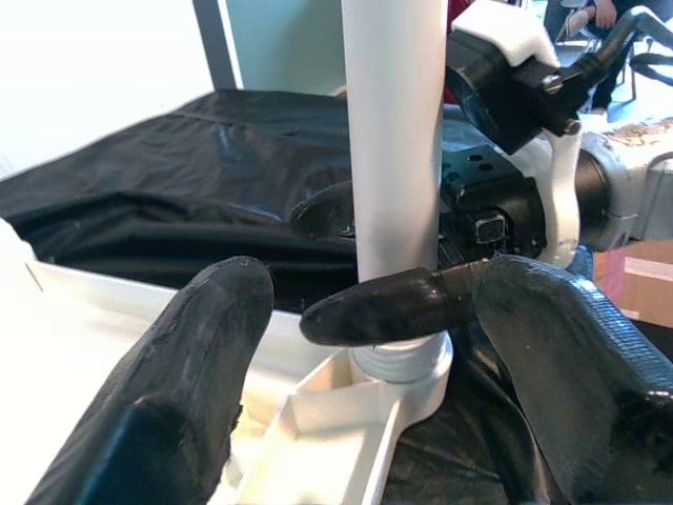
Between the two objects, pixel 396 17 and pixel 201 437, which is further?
pixel 396 17

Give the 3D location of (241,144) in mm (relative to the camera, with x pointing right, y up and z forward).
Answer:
(-117, 127, 500)

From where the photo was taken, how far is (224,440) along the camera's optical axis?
7.2 cm

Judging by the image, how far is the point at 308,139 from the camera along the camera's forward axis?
0.488 m

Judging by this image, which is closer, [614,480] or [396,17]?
[614,480]

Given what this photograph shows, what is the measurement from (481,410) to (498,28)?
6.63 inches

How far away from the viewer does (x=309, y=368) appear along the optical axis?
0.732 ft

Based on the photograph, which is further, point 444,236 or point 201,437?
point 444,236

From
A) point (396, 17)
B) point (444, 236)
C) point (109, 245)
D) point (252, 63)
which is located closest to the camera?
point (396, 17)

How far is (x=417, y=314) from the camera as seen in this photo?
143 mm

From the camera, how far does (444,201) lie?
185 mm

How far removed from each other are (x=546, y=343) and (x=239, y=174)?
40.6 cm

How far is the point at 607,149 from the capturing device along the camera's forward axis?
18.1cm

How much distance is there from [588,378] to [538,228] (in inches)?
4.87

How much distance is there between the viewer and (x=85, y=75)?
62.0cm

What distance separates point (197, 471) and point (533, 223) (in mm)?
155

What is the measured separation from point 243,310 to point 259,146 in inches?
17.08

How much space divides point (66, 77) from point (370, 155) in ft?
2.076

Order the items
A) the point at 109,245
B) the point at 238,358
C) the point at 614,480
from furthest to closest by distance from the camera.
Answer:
the point at 109,245
the point at 238,358
the point at 614,480

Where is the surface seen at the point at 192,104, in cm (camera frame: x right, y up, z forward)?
(-22.6, 22.7, 64.8)

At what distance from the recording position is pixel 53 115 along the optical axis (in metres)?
0.587

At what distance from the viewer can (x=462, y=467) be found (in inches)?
7.63

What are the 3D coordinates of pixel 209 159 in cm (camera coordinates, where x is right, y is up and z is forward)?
(-14.5, 10.4, 47.2)
